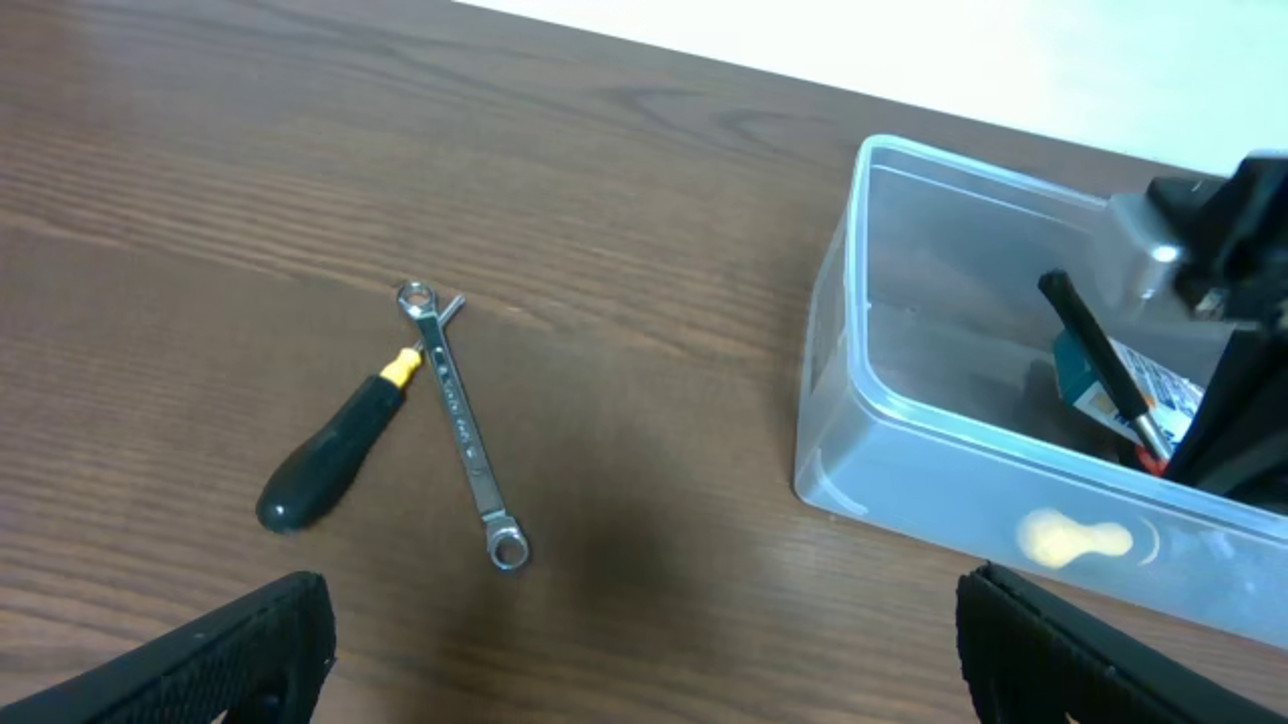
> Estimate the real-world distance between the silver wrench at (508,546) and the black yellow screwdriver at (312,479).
8.2 centimetres
